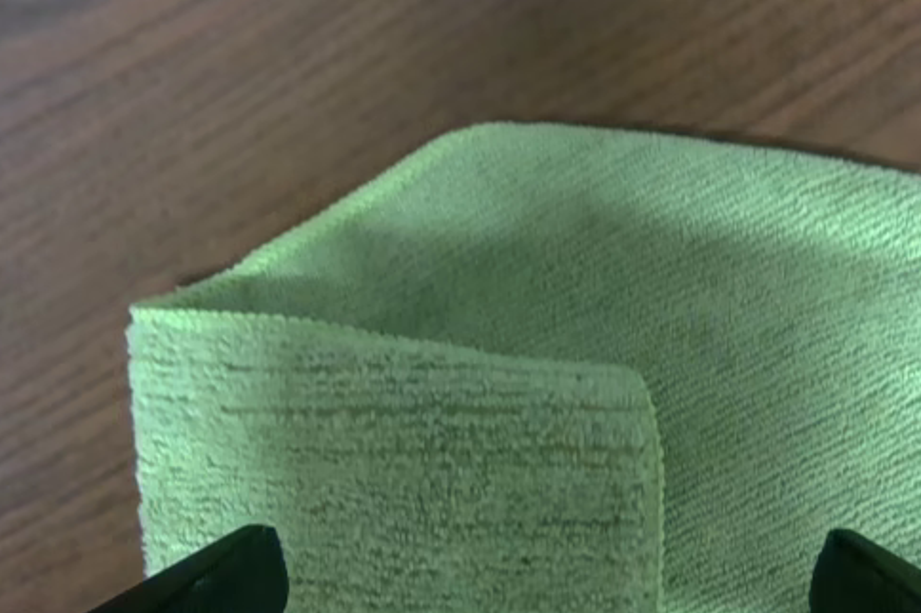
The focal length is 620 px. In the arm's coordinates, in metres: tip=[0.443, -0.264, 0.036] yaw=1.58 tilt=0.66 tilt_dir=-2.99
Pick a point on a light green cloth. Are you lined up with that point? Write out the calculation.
Light green cloth: at (590, 309)
Where the gripper would land if lowered vertically: (554, 538)
Gap right in the picture ≈ 0.007 m
Gap up in the picture ≈ 0.049 m
Picture right, in the arm's axes = (cos(yaw), sin(yaw)) = (cos(1.58), sin(1.58)) = (-0.009, 1.000)
Picture up, in the arm's axes = (-sin(yaw), cos(yaw)) = (-1.000, -0.009)
Move = gap right * picture right + gap up * picture up = 0.007 * (-0.009, 1.000) + 0.049 * (-1.000, -0.009) = (-0.049, 0.007) m
New position = tip + move = (0.443, -0.264) + (-0.049, 0.007) = (0.394, -0.257) m
Distance to move = sqrt((-0.049)^2 + 0.007^2) = 0.049 m
Lined up (within 0.02 m)? 0.049 >= 0.02, so no
